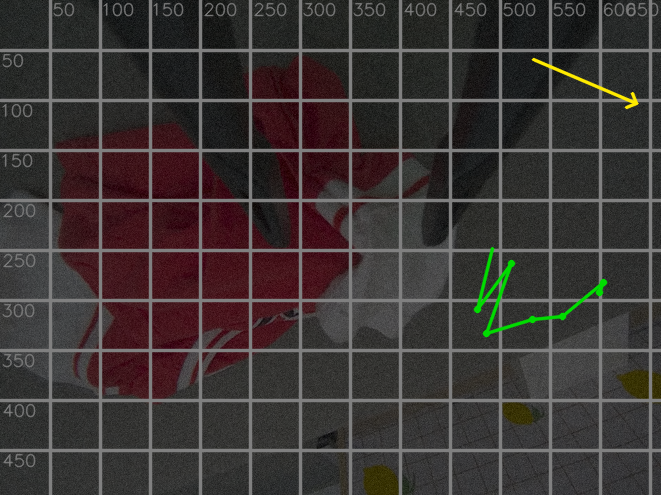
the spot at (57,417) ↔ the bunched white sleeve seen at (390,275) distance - 33.9 cm
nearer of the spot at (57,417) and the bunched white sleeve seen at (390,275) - the bunched white sleeve seen at (390,275)
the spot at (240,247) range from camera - 13.3 cm
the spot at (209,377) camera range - 27.8 cm
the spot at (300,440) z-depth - 35.1 cm
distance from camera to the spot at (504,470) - 60.5 cm
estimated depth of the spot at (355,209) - 11.7 cm
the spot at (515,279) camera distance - 23.7 cm
